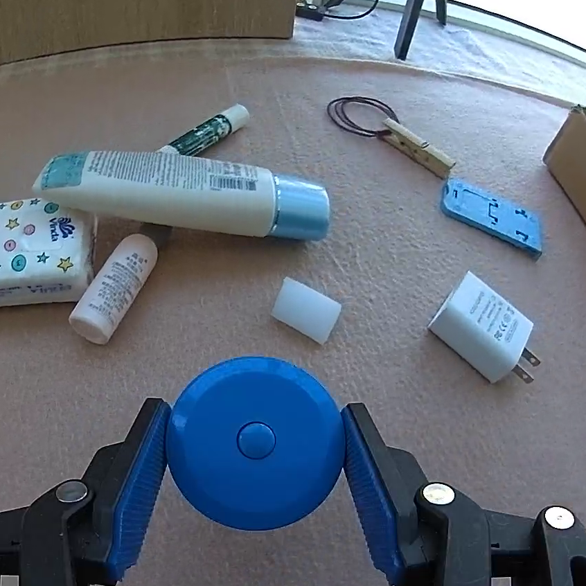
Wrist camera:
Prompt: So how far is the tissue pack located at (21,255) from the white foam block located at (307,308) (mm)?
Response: 132 millimetres

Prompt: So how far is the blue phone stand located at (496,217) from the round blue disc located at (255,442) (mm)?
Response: 229 millimetres

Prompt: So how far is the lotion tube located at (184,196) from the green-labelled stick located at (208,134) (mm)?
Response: 83 millimetres

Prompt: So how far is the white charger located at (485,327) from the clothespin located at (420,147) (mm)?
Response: 145 millimetres

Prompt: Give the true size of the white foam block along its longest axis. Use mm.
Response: 29 millimetres

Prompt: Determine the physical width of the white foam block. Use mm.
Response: 20 millimetres

